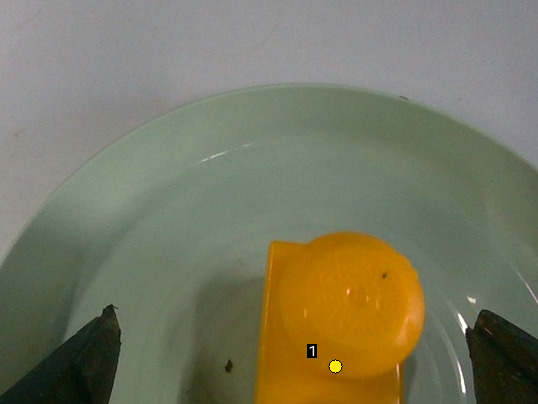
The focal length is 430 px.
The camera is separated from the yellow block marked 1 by 7.6 cm.
